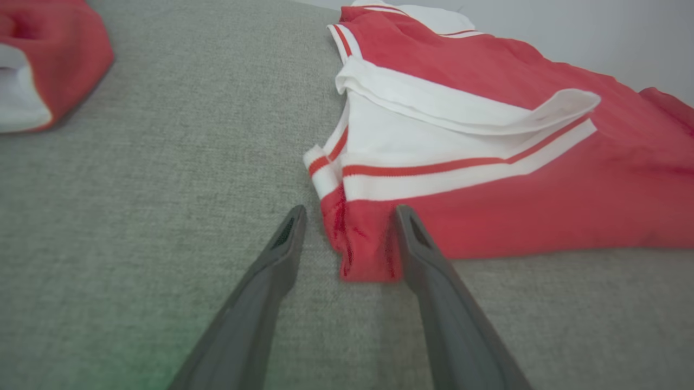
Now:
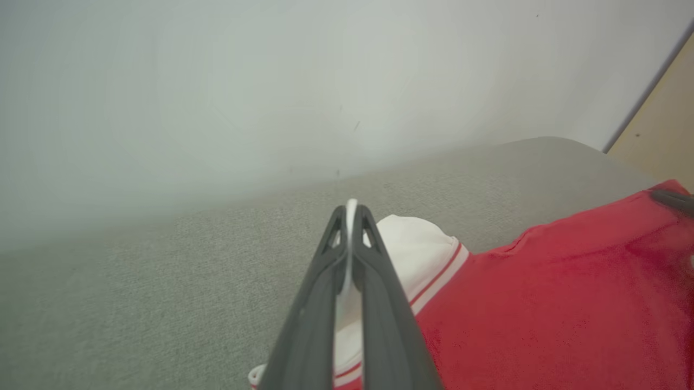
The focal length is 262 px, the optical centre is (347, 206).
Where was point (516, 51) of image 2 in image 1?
out of view
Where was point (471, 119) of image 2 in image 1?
[597, 30]
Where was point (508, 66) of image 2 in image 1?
out of view
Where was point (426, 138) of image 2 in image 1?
[538, 33]
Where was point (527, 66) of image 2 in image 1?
out of view
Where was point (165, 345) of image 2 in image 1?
[272, 14]
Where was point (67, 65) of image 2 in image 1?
out of view
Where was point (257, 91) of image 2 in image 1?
out of view
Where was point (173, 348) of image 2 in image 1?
[278, 17]
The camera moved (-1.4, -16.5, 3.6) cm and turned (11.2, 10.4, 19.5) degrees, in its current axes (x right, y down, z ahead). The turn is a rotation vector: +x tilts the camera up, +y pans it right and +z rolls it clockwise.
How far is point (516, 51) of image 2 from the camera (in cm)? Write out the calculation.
In image 1: out of view, so can't triangulate
Depth by eye ≈ 50.3 cm
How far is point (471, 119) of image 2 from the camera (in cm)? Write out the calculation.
In image 1: (597, 30)
Lens distortion: too large to triangulate
Depth by eye ≈ 56.0 cm
